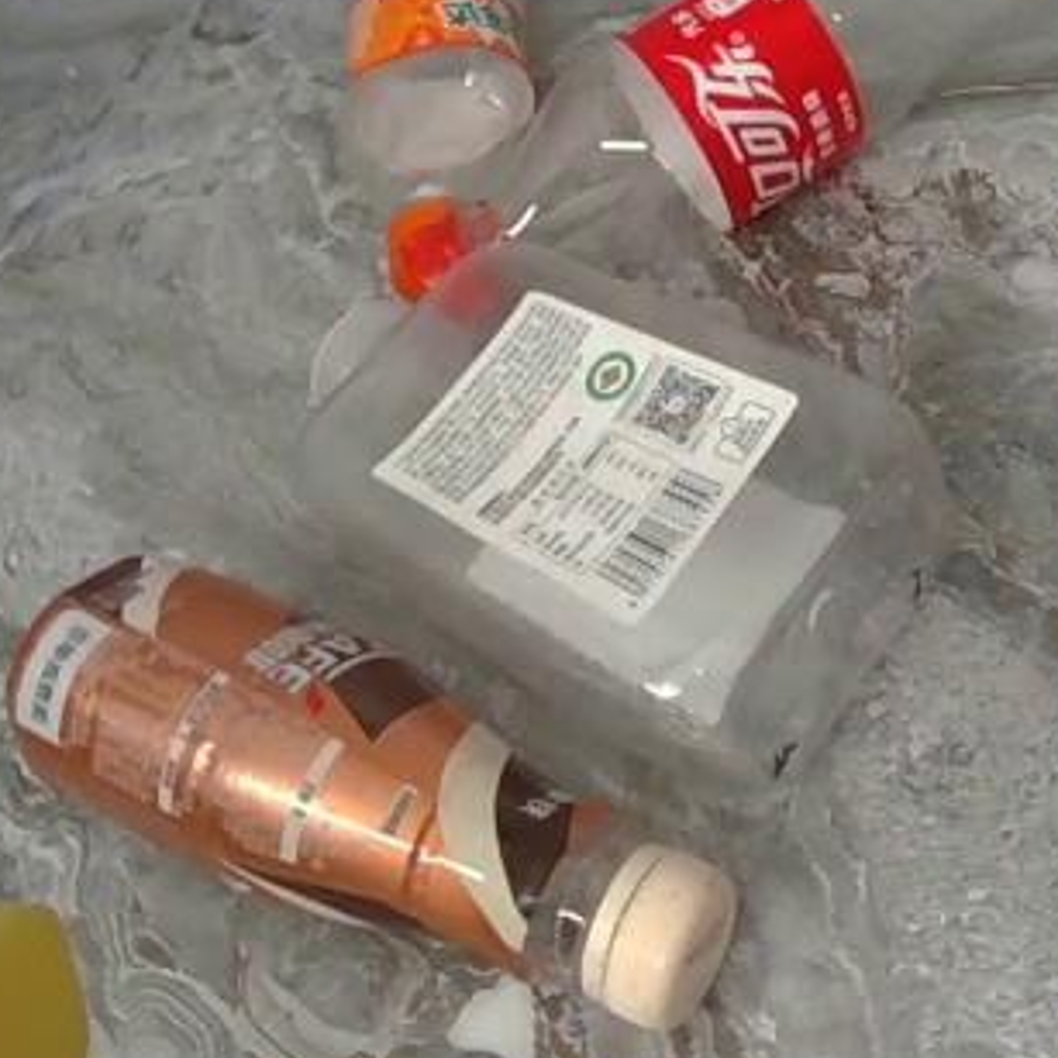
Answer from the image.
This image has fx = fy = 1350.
Prompt: As a shutter curtain closes across the frame starting from the right, which is hidden last, the white label seen at (594, 446) or the orange bottle seen at (225, 721)?
Response: the orange bottle

Prompt: Reading the image from right to left, which do you come to first, the white label seen at (594, 446) or the orange bottle seen at (225, 721)?
Response: the white label

